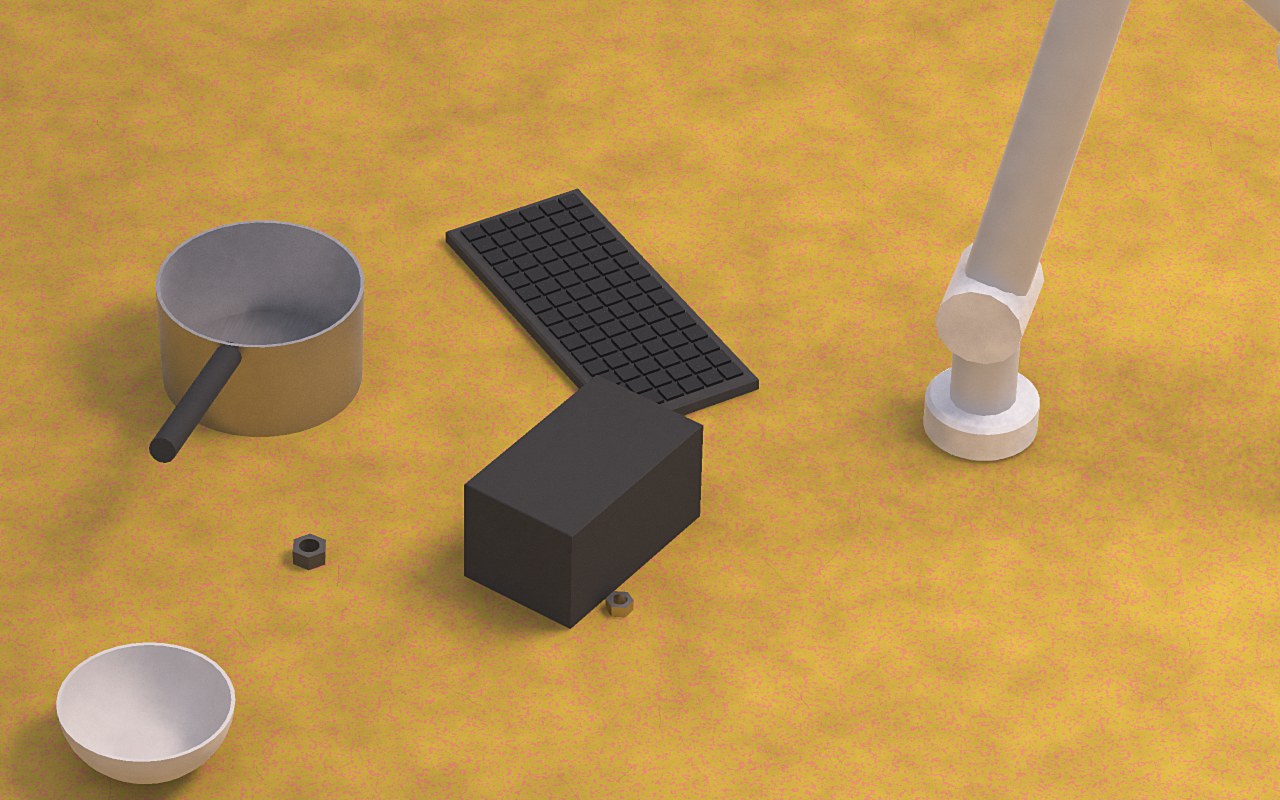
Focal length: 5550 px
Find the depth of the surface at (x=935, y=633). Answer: about 4.35 m
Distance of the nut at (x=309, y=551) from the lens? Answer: about 4.41 m
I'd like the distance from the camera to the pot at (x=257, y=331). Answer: about 4.63 m
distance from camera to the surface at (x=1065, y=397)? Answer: about 4.59 m
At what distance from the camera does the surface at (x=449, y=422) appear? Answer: about 4.54 m
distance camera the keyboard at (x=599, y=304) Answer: about 4.64 m
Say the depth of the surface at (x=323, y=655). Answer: about 4.32 m
